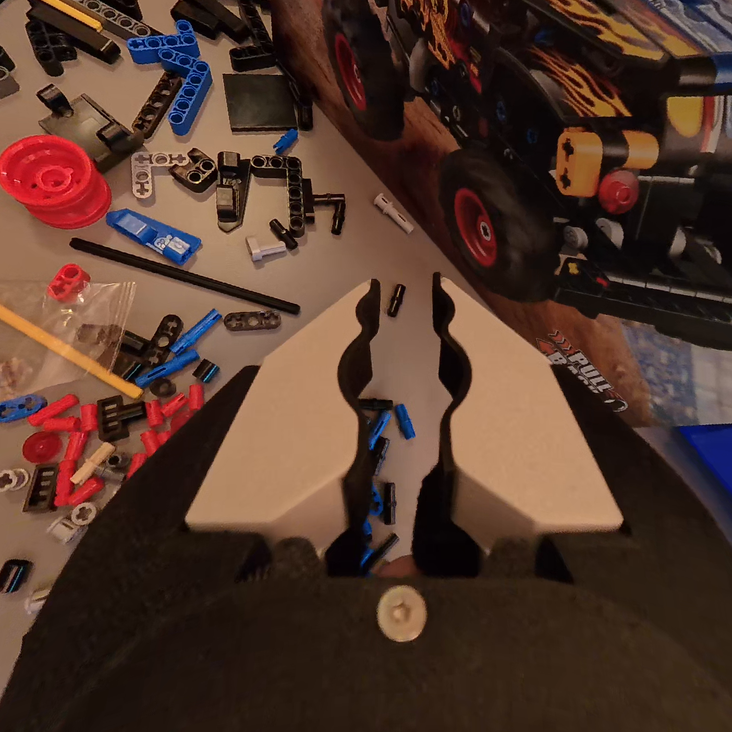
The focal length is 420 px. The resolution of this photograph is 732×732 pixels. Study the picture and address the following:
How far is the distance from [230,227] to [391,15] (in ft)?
0.358

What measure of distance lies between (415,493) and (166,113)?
0.212 meters

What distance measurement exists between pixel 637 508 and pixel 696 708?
0.026m

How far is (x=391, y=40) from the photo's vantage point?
14.2 centimetres

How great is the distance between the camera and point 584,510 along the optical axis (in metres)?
0.064

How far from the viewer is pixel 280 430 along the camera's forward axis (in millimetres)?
81

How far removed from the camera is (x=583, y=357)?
0.173 m

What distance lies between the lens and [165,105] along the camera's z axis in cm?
19.7

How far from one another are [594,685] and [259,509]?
48mm

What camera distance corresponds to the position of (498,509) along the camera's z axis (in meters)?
0.068

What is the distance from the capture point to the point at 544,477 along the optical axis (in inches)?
2.73

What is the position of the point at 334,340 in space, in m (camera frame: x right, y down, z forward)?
(-0.007, -0.007, 0.102)

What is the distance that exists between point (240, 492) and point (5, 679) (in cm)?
15.2

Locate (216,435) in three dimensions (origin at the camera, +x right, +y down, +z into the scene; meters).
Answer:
(-0.026, 0.012, 0.081)

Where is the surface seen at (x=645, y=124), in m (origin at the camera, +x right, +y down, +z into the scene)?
(0.071, -0.061, 0.094)

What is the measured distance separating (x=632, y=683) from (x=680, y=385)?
0.429 feet

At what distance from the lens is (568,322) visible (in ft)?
0.546

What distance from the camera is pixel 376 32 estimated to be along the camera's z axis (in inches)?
5.72
